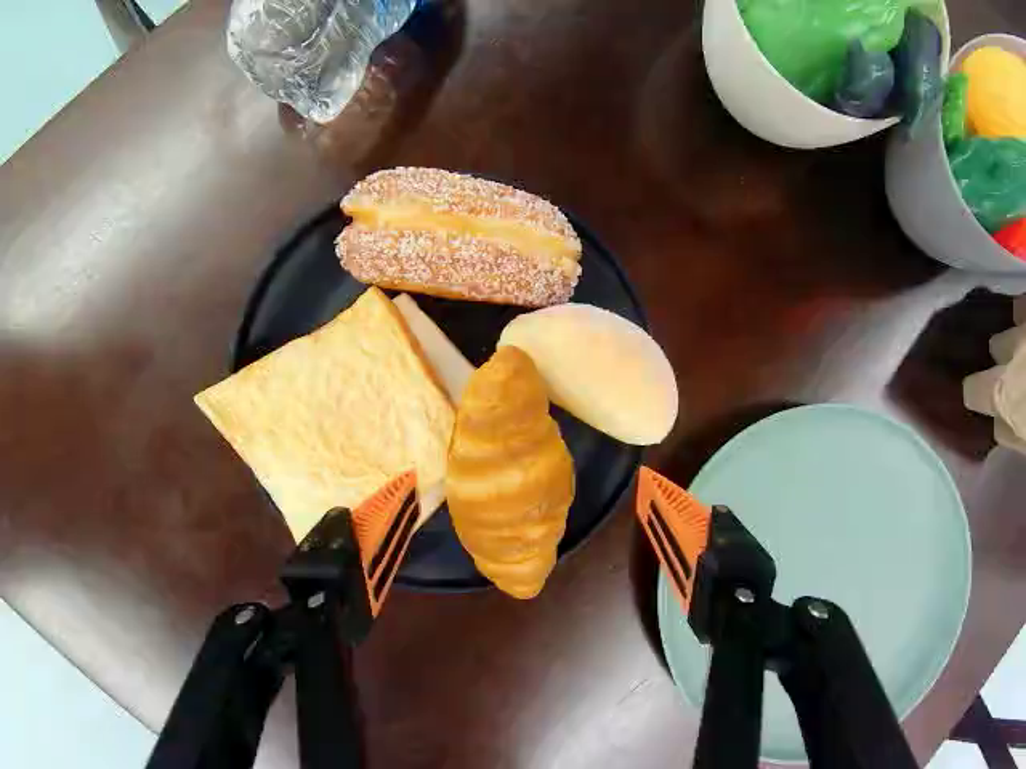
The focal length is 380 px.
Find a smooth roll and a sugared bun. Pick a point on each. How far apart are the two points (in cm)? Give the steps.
Smooth roll: at (601, 369), depth ≈ 20.6 cm
Sugared bun: at (403, 258), depth ≈ 19.5 cm
Offset in the image plane ≈ 11.8 cm
Depth offset = 20.6 − 19.5 = 1.1 cm
Straight-line distance = √(offset in the image plane² + depth offset²) = √(11.8² + 1.1²) = 11.9 cm
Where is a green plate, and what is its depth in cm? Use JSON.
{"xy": [818, 561], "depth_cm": 27.8}
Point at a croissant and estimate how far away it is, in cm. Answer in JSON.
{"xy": [510, 483], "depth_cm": 18.1}
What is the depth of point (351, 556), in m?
0.119
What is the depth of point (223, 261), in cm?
23.4
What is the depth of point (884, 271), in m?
0.297
